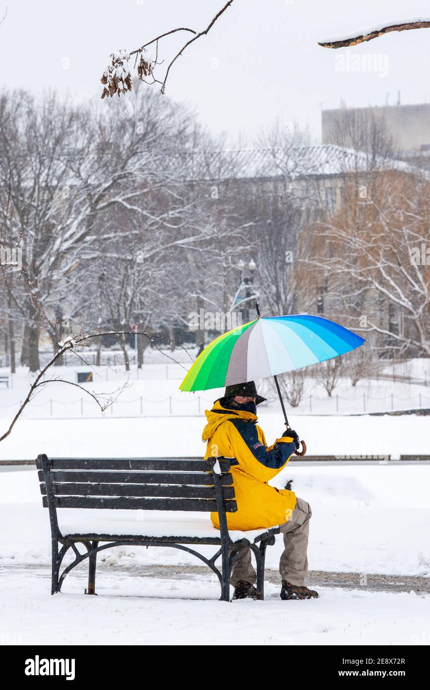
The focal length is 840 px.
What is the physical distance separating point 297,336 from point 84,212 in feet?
116

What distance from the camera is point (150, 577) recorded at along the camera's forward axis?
6445 mm

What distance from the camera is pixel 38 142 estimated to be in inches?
1494

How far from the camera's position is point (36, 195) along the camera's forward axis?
39750mm

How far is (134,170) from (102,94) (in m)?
35.3

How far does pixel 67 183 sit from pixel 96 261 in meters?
3.85

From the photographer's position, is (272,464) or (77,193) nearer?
(272,464)

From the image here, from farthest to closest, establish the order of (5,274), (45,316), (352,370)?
(352,370), (5,274), (45,316)

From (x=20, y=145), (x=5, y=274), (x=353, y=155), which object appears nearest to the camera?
(x=5, y=274)

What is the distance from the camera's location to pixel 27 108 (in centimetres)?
3809

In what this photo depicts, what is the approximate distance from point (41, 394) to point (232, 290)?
15218 mm

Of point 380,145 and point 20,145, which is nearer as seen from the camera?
point 20,145

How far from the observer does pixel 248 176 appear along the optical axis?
53.6 meters

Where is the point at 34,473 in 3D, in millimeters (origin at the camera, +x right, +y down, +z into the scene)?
(-3032, 2161, 14109)

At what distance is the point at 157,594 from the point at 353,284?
1235 inches

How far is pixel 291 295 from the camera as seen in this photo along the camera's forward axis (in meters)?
38.4

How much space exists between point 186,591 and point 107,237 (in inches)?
1375

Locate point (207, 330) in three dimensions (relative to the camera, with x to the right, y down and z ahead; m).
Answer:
(-0.49, -0.87, 51.66)

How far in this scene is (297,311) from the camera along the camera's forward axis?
37875 millimetres

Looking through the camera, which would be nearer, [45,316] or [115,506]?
[115,506]

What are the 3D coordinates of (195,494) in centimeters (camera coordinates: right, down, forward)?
(-12, 92, 518)

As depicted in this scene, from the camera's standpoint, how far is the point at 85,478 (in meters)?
5.39

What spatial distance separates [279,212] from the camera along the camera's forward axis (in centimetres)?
4784
